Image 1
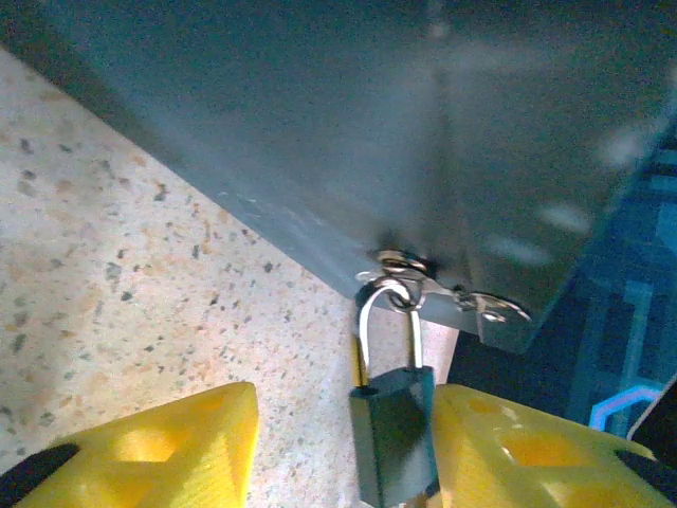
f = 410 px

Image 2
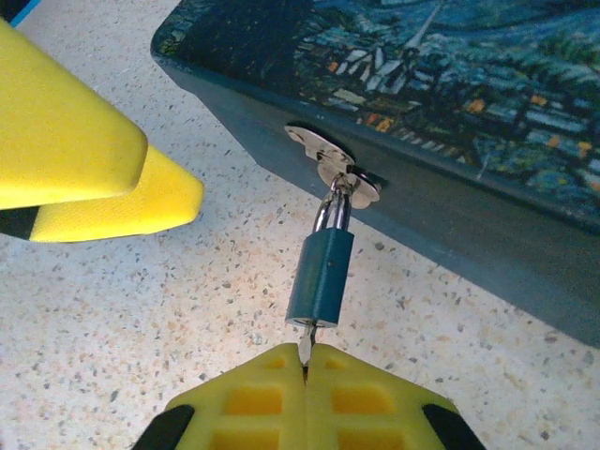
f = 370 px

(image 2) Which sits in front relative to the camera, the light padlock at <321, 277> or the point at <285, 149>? light padlock at <321, 277>
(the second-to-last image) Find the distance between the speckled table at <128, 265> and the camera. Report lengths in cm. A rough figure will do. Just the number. 8
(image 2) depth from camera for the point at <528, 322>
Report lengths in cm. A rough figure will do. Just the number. 12
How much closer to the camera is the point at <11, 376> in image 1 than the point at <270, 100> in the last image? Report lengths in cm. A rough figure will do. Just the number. 3
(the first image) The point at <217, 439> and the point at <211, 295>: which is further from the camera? point at <211, 295>
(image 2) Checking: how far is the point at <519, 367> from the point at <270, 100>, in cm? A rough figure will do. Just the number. 11
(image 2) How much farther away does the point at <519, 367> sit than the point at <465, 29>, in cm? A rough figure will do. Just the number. 4
